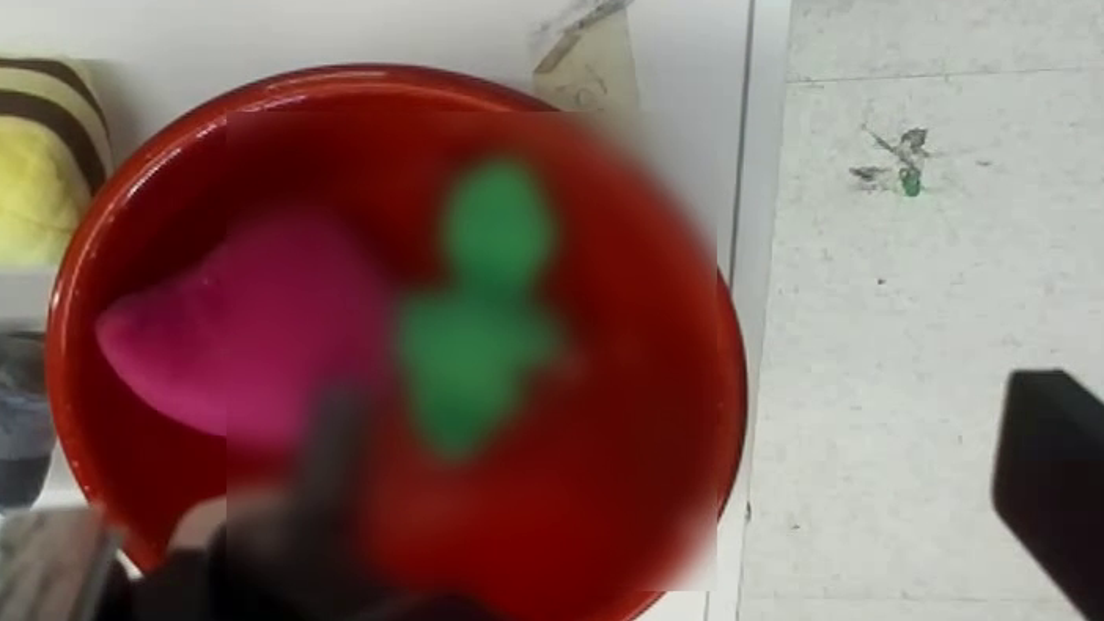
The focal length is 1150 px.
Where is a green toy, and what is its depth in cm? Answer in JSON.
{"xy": [480, 334], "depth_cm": 28.9}
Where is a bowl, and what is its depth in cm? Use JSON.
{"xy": [557, 527], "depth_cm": 29.4}
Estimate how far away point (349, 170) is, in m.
0.286
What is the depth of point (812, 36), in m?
1.060
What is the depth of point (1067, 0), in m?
1.028
